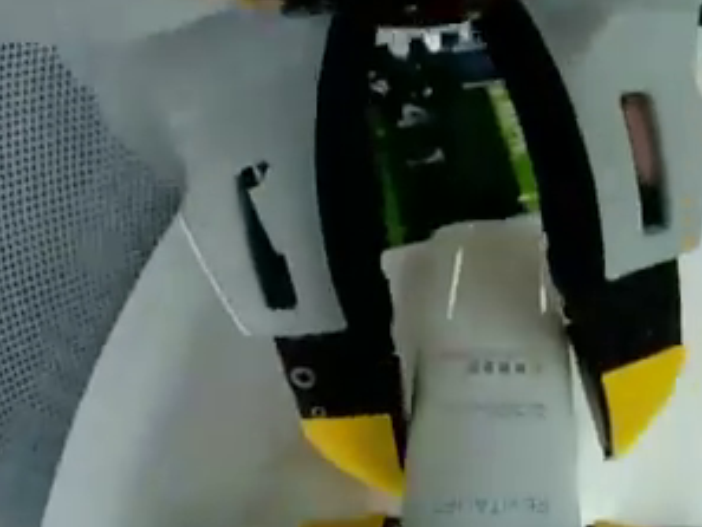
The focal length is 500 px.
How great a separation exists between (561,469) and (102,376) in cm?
17.4

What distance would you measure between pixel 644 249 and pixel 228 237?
7.5 centimetres

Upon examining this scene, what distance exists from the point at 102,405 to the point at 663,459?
0.678 feet

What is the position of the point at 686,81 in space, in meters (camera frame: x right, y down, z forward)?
(0.051, -0.031, 0.063)

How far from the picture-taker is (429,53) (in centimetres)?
22.5

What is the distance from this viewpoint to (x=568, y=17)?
0.06 meters

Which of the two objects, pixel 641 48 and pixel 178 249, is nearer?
pixel 641 48

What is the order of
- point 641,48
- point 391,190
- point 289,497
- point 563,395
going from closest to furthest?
point 641,48 < point 563,395 < point 289,497 < point 391,190

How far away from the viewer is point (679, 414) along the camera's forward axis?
13.5cm

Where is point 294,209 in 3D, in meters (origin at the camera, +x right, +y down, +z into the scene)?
(-0.010, -0.009, 0.085)

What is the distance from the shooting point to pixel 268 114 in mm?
75

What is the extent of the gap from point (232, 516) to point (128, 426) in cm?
5.4

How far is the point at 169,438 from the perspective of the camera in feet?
0.55

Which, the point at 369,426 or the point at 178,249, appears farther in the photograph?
the point at 178,249

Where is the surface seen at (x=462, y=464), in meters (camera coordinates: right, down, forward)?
(0.020, 0.038, 0.087)

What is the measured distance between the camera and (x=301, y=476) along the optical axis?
0.15 metres

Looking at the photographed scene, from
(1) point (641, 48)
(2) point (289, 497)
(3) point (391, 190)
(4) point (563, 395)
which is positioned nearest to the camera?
(1) point (641, 48)

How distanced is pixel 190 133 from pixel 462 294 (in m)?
0.06

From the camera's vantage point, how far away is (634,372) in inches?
3.66

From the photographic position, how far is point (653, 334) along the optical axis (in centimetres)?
8.8

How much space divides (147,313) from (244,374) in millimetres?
53

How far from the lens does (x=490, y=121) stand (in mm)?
199
